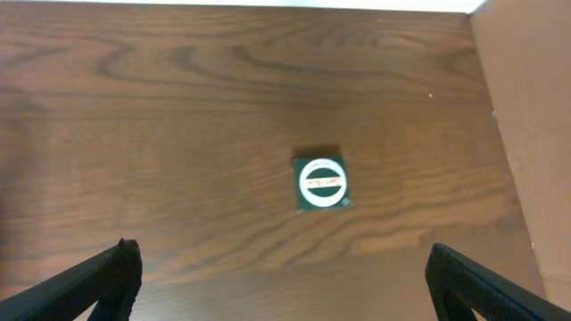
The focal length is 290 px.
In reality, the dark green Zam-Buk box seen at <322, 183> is 6.3 cm wide.
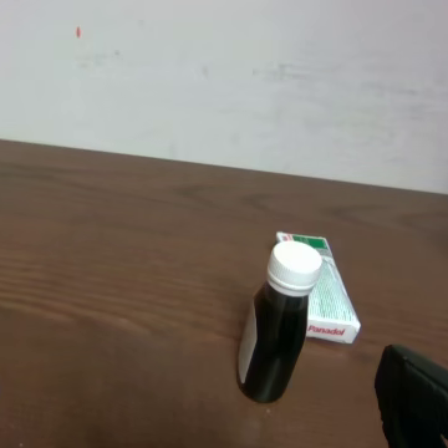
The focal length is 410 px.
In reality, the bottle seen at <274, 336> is 3.6 cm wide.
